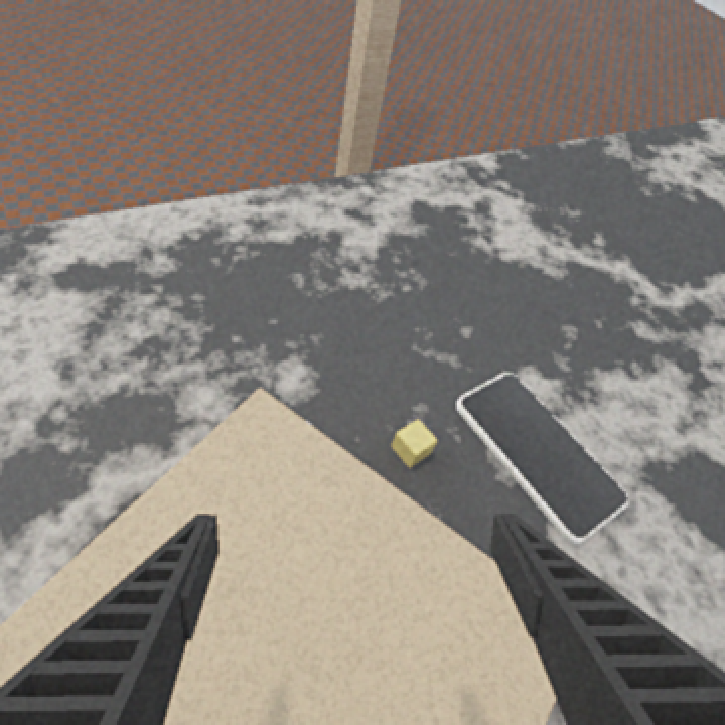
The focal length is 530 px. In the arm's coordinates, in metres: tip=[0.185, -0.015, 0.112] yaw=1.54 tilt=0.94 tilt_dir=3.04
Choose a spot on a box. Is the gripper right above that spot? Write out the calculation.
Box: pixel (303, 595)
Spot straight below the gripper: (315, 628)
Error right in the picture ~ -0.006 m
Error up in the picture ~ 0.016 m
Picture right, in the arm's axes = (cos(yaw), sin(yaw)) = (cos(1.54), sin(1.54)) = (0.031, 1.000)
Picture up, in the arm's axes = (-sin(yaw), cos(yaw)) = (-1.000, 0.031)
Move = error right * picture right + error up * picture up = -0.006 * (0.031, 1.000) + 0.016 * (-1.000, 0.031) = (-0.016, -0.006) m
Target = tip + move = (0.185, -0.015) + (-0.016, -0.006) = (0.169, -0.021) m
Length of the move = sqrt((-0.016)**2 + (-0.006)**2) = 0.017 m
Lined up (within 0.02 m)? 0.017 < 0.02, so yes
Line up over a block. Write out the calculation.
Block: pixel (413, 444)
Spot straight below the gripper: (315, 628)
Error right in the picture ~ 0.078 m
Error up in the picture ~ 0.140 m
Picture right, in the arm's axes = (cos(yaw), sin(yaw)) = (cos(1.54), sin(1.54)) = (0.031, 1.000)
Picture up, in the arm's axes = (-sin(yaw), cos(yaw)) = (-1.000, 0.031)
Move = error right * picture right + error up * picture up = 0.078 * (0.031, 1.000) + 0.140 * (-1.000, 0.031) = (-0.138, 0.082) m
Target = tip + move = (0.185, -0.015) + (-0.138, 0.082) = (0.047, 0.067) m
Length of the move = sqrt((-0.138)**2 + 0.082**2) = 0.161 m
Lined up before moving (within 0.02 m)? 0.161 >= 0.02, so no
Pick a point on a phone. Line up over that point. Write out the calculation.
Phone: pixel (544, 458)
Spot straight below the gripper: (315, 628)
Error right in the picture ~ 0.192 m
Error up in the picture ~ 0.142 m
Picture right, in the arm's axes = (cos(yaw), sin(yaw)) = (cos(1.54), sin(1.54)) = (0.031, 1.000)
Picture up, in the arm's axes = (-sin(yaw), cos(yaw)) = (-1.000, 0.031)
Move = error right * picture right + error up * picture up = 0.192 * (0.031, 1.000) + 0.142 * (-1.000, 0.031) = (-0.136, 0.196) m
Target = tip + move = (0.185, -0.015) + (-0.136, 0.196) = (0.049, 0.181) m
Length of the move = sqrt((-0.136)**2 + 0.196**2) = 0.239 m
Lined up before moving (within 0.02 m)? 0.239 >= 0.02, so no
